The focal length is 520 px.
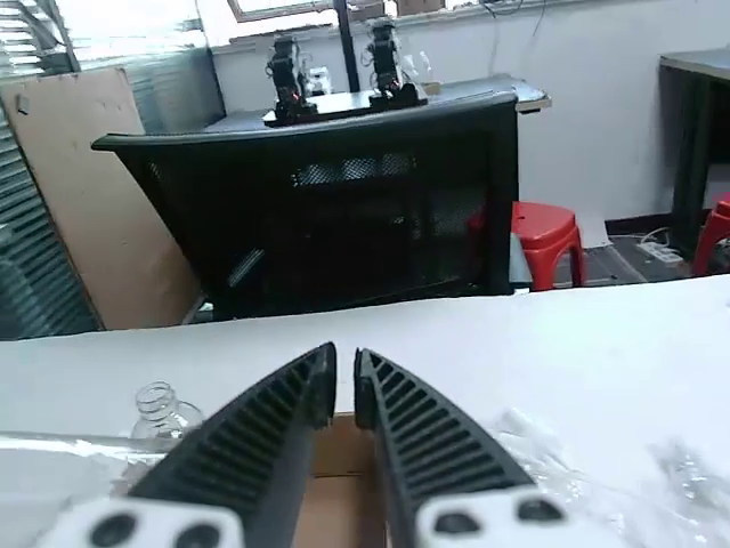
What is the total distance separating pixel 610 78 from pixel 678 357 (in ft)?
5.67

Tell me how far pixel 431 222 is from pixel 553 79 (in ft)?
4.71

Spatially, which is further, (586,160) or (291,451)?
(586,160)

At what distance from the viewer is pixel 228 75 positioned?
1854mm

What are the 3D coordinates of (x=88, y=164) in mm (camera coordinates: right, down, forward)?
(-498, -189, 961)

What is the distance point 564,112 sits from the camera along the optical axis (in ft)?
6.17

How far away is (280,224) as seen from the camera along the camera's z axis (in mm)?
688

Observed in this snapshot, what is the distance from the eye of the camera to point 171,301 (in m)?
1.18

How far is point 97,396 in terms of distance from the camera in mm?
486

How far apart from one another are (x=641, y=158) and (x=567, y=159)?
0.27 metres

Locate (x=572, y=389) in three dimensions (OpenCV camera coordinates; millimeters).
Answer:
(155, 89, 377)

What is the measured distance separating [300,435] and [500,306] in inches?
16.23

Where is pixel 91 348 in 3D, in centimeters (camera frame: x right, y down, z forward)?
(-28.6, 8.8, 55.9)

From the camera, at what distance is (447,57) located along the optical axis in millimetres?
1818

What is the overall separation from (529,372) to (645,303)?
0.14 meters

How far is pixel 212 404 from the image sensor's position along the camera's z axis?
17.48 inches

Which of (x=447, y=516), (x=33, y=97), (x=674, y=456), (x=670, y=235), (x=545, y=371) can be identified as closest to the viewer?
(x=447, y=516)

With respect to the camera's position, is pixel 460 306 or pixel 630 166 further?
pixel 630 166

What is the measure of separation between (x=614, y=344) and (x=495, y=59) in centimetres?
163.1

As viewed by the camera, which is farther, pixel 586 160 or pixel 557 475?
pixel 586 160

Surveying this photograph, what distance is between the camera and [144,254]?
1102mm

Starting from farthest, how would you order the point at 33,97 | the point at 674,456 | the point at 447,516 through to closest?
the point at 33,97, the point at 674,456, the point at 447,516

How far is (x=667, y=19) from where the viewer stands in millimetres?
1729
